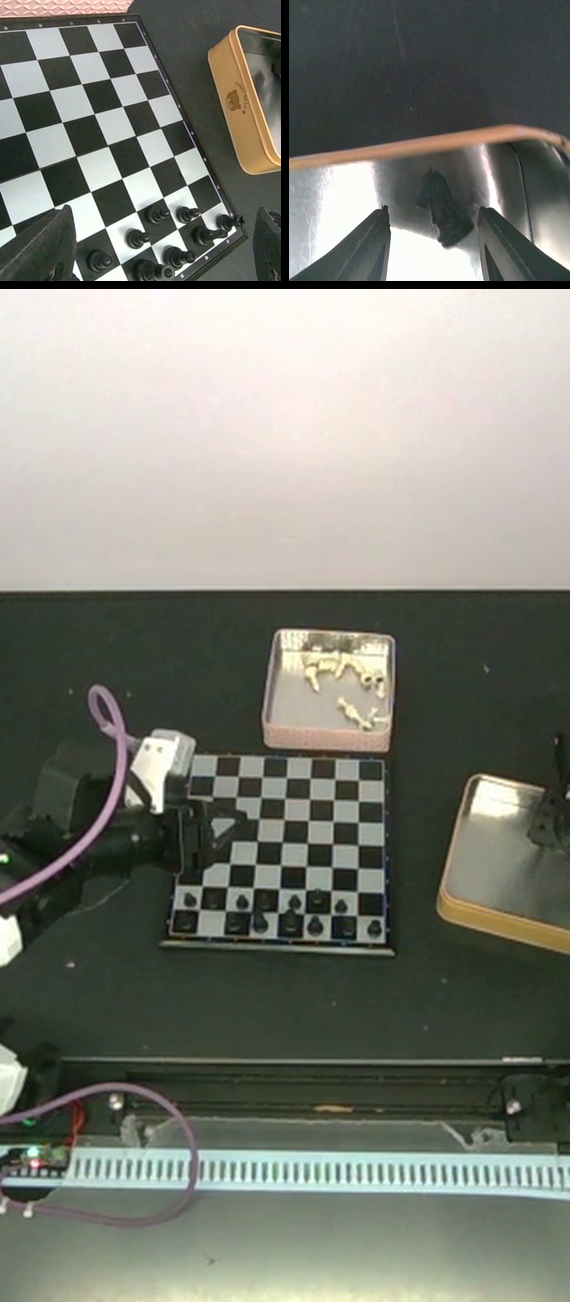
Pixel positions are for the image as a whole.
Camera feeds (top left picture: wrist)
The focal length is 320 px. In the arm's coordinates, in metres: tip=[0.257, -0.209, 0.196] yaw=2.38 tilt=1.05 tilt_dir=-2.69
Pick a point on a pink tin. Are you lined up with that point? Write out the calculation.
Pink tin: pixel (50, 0)
Where the gripper would land if it went straight down: (45, 262)
Gap right in the picture ≈ -0.041 m
Gap up in the picture ≈ 0.227 m
Picture right, in the arm's axes = (cos(yaw), sin(yaw)) = (cos(2.38), sin(2.38)) = (-0.724, 0.690)
Picture up, in the arm's axes = (-sin(yaw), cos(yaw)) = (-0.690, -0.724)
Move = gap right × picture right + gap up × picture up = -0.041 × (-0.724, 0.690) + 0.227 × (-0.690, -0.724) = (-0.127, -0.193) m
Target = tip + move = (0.257, -0.209) + (-0.127, -0.193) = (0.130, -0.402) m
Distance to move = √((-0.127)² + (-0.193)²) = 0.231 m
Lined up (within 0.02 m)? 0.231 ≥ 0.02, so no
